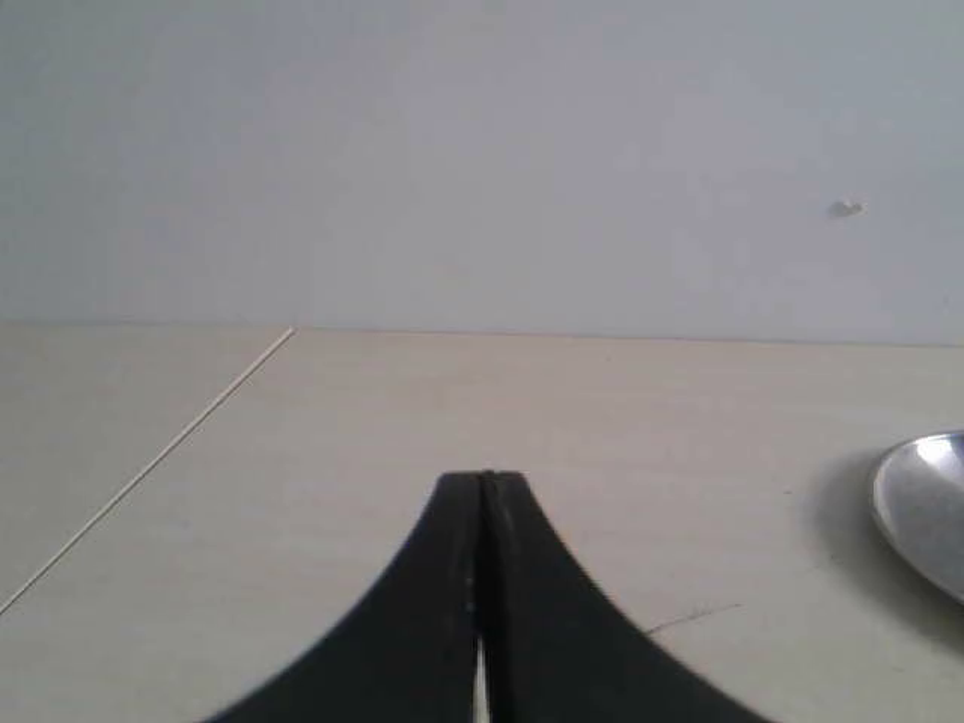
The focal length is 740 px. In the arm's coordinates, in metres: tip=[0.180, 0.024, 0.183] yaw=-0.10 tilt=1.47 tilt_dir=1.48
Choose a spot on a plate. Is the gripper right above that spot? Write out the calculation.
Plate: pixel (927, 512)
Spot straight below the gripper: below the image
Gap right in the image ≈ 0.246 m
Gap up in the image ≈ 0.253 m
Image right, in the arm's axes = (cos(yaw), sin(yaw)) = (cos(-0.10), sin(-0.10)) = (0.995, -0.100)
Image up, in the arm's axes = (-sin(yaw), cos(yaw)) = (0.100, 0.995)
Move = gap right × image right + gap up × image up = 0.246 × (0.995, -0.100) + 0.253 × (0.100, 0.995) = (0.270, 0.227) m
Target = tip + move = (0.180, 0.024) + (0.270, 0.227) = (0.450, 0.251) m
Length of the move = √(0.270² + 0.227²) = 0.353 m
Lined up (within 0.02 m)? 0.353 ≥ 0.02, so no
